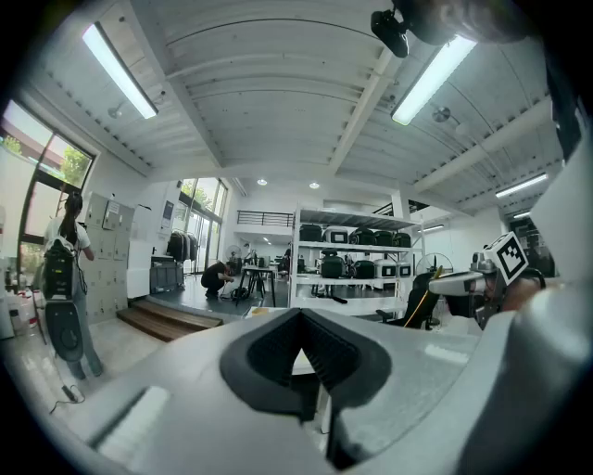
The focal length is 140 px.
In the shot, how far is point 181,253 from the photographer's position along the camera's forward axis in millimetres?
3074

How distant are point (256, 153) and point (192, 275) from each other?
14.784ft

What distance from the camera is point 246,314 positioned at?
2.002 metres

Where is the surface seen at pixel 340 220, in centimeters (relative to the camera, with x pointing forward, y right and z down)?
(194.9, 61.5, -26.8)

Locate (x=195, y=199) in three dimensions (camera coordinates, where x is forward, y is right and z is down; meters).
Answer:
(4.190, -3.575, -1.375)

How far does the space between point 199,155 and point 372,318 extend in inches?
163.16

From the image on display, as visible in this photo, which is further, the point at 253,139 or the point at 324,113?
the point at 253,139

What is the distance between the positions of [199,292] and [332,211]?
322.5 centimetres

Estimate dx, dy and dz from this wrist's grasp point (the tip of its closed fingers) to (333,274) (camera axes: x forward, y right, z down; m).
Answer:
(1.513, 0.417, 0.370)

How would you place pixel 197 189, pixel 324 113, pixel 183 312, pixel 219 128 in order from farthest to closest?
pixel 197 189 > pixel 183 312 > pixel 219 128 > pixel 324 113

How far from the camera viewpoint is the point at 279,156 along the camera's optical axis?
2090 mm

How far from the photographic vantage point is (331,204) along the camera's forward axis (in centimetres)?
567.4

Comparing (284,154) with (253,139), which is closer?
(253,139)

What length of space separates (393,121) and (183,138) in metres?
2.908

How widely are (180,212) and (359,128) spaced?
16.114 ft

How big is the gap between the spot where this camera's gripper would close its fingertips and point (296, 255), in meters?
1.399

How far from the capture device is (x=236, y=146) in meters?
1.824

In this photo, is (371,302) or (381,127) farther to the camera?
(371,302)

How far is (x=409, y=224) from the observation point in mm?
1802

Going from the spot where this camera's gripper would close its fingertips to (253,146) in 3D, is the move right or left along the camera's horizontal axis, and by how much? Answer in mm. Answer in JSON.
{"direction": "left", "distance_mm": 682}

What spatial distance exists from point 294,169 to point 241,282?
2.202m

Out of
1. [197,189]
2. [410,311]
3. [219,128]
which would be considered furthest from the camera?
[197,189]

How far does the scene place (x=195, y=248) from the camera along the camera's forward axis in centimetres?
370.3

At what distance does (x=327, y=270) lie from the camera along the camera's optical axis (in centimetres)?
164.4

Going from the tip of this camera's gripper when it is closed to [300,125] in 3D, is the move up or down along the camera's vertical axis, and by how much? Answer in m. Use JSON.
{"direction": "up", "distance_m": 1.475}

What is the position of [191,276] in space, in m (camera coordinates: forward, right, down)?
(4.046, -3.653, 1.274)

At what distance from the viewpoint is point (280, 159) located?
2.158m
